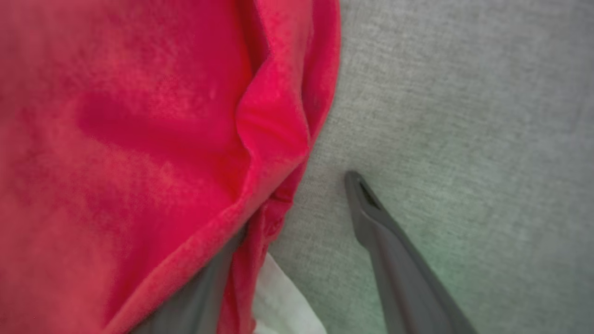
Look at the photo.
camera-to-surface at (398,290) distance: 2.3 in
the surface at (398,290) / the surface at (396,237) distance: 0.6 in
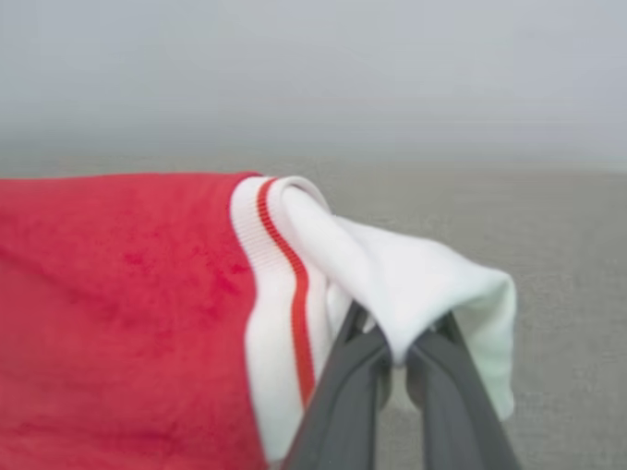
camera-to-surface at (511,117) distance: 22.3 in
the surface at (291,112) / the surface at (72,115) distance: 13.3 in
